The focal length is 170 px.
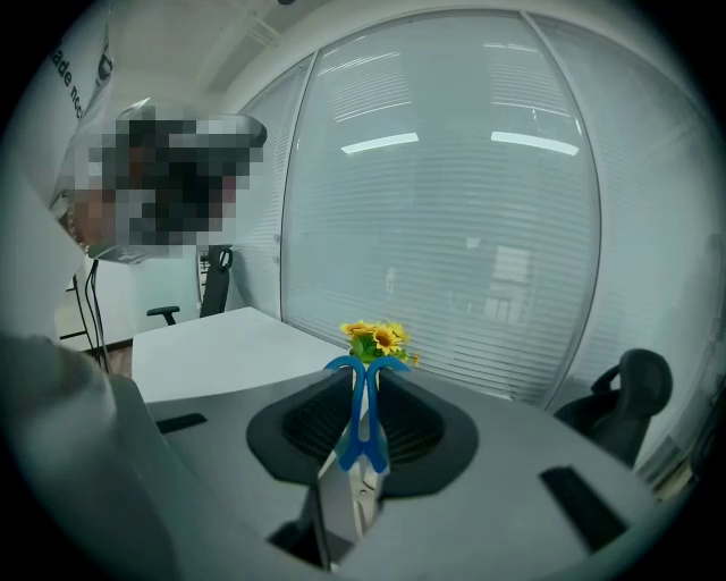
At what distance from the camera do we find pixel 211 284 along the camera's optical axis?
33.84 inches

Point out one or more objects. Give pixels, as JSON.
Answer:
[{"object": "blue-handled scissors", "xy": [361, 427]}]

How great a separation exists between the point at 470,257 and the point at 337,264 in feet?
1.313

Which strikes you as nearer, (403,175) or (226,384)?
(226,384)

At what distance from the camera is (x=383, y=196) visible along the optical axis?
46.2 centimetres

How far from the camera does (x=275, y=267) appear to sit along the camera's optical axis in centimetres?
72.0

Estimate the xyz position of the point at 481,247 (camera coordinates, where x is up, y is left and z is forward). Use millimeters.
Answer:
(99, -291, 366)

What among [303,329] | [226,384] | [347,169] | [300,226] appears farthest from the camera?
[303,329]

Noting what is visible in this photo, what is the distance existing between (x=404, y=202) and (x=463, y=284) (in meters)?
0.271

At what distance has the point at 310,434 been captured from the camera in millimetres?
63

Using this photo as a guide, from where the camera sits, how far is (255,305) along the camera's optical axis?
0.875 meters

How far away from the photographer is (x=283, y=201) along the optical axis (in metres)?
0.649

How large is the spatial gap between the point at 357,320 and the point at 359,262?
191 mm

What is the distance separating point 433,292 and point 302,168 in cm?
67.1

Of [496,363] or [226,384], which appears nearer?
[226,384]

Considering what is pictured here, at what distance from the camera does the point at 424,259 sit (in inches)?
17.36

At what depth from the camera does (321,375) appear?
0.089 m

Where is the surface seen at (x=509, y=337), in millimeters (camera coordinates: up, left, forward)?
(-128, -381, 356)
